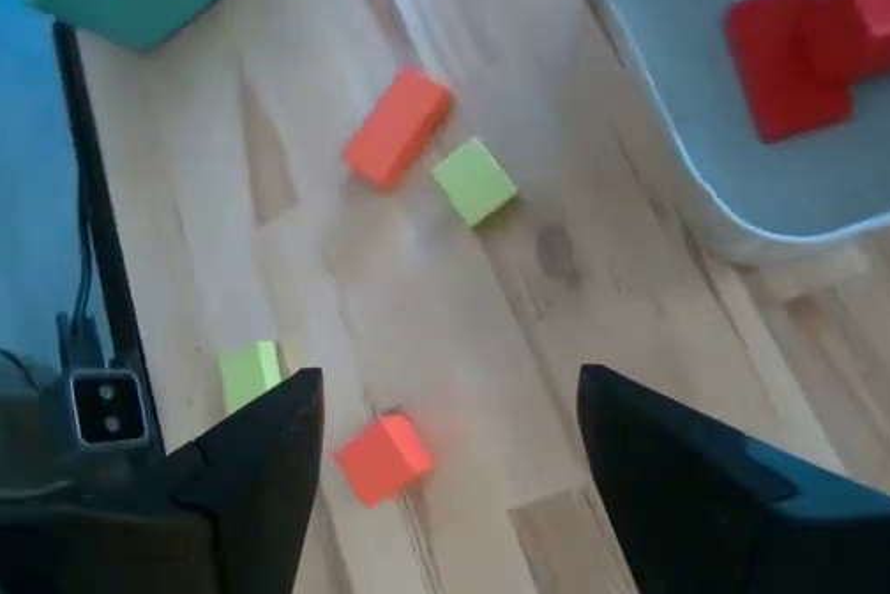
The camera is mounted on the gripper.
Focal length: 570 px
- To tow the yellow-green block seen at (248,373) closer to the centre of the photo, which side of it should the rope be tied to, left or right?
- right
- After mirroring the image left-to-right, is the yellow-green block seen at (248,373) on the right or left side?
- right
